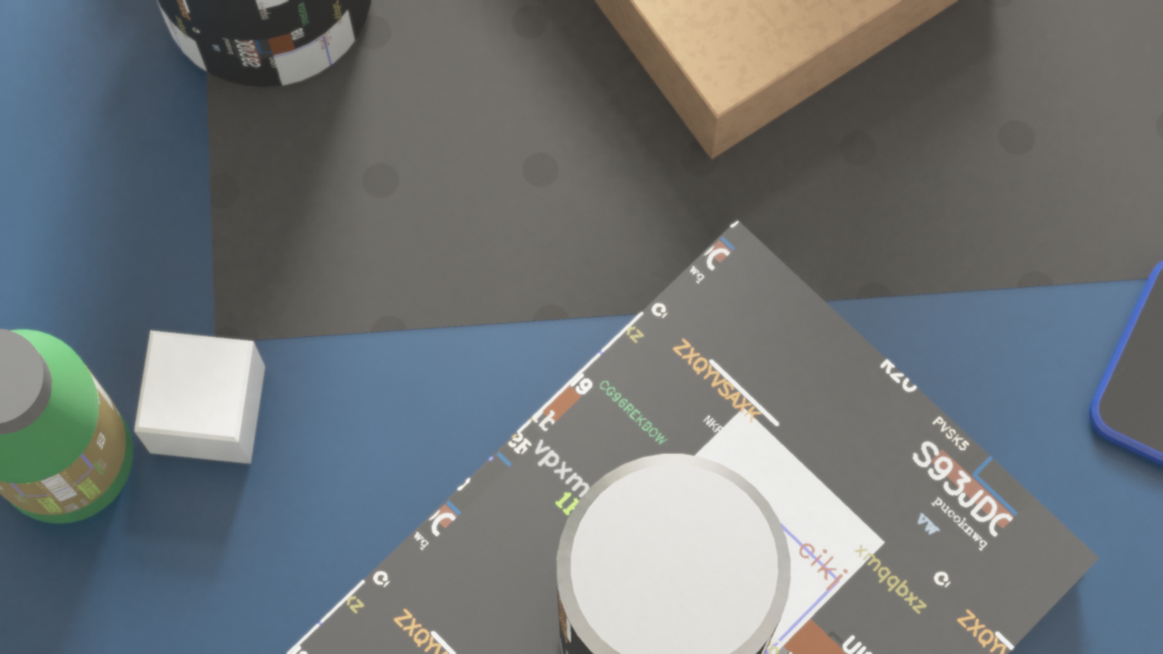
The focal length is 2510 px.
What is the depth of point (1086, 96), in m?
0.898
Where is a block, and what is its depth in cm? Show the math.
Location: (200, 397)
Edges: (193, 456), (206, 337)
Apparent size = √((206 − 193)² + (456 − 337)²) = 120 px
True size ≈ 4.2 cm
Distance from the camera = focal length × true size ÷ apparent size = 2510 × 4.2 ÷ 120 = 87.8 cm
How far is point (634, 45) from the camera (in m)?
0.895
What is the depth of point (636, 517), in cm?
70.5
